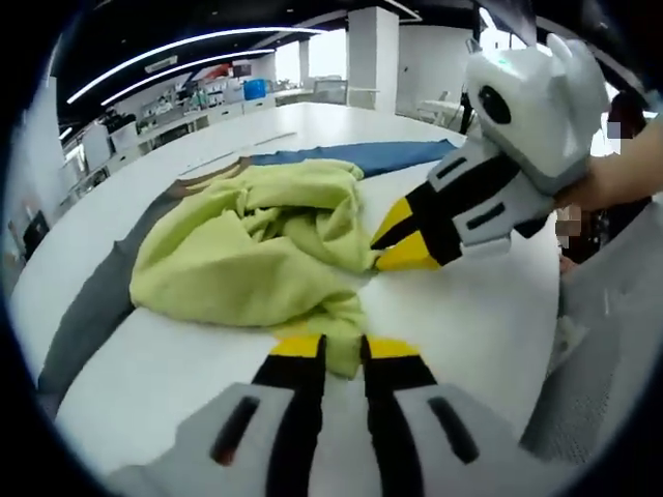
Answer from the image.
nearer the camera? the spot at 391,322 or the spot at 492,235
Reply in plain English. In the comparison between the spot at 391,322 and the spot at 492,235, the closer to the camera is the spot at 492,235.
nearer the camera? the spot at 458,368 or the spot at 434,397
Reply in plain English. In the comparison between the spot at 458,368 and the spot at 434,397, the closer to the camera is the spot at 434,397.
nearer the camera? the spot at 458,84 or the spot at 258,187
Reply in plain English. In the comparison between the spot at 458,84 and the spot at 258,187, the closer to the camera is the spot at 258,187.
depth of the spot at 468,317
Reply in plain English. The spot at 468,317 has a depth from the camera of 13.4 cm.
